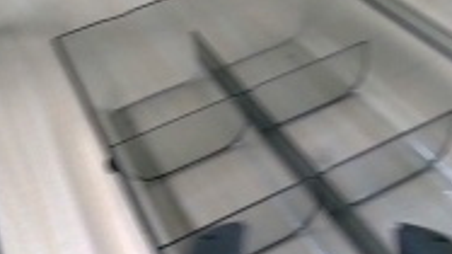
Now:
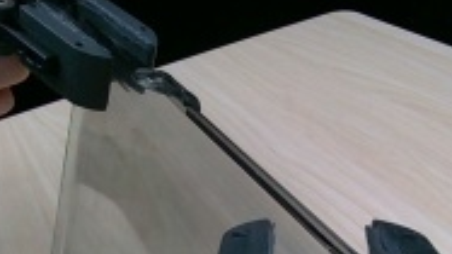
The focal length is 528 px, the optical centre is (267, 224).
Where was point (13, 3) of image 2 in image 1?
out of view
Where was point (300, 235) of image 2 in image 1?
out of view
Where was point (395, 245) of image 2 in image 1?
on the gripper
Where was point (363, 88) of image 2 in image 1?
out of view
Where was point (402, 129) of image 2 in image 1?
out of view
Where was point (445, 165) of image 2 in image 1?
out of view
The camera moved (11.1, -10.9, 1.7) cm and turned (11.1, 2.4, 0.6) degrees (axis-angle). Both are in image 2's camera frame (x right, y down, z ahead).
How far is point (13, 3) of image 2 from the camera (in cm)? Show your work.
Match in image 1: out of view, so can't triangulate
Estimated depth ≈ 20.6 cm
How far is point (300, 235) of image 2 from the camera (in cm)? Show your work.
Match in image 1: out of view, so can't triangulate
Estimated depth ≈ 9.9 cm
